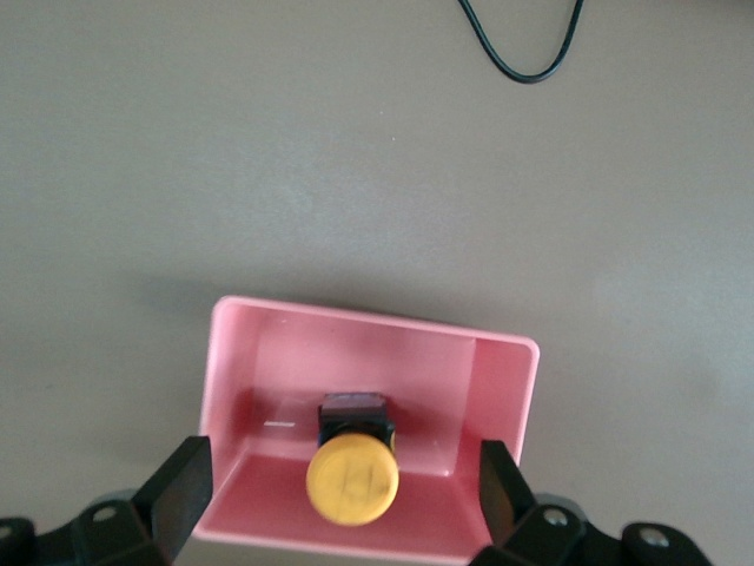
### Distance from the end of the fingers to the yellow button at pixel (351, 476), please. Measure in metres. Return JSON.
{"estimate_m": 0.035}

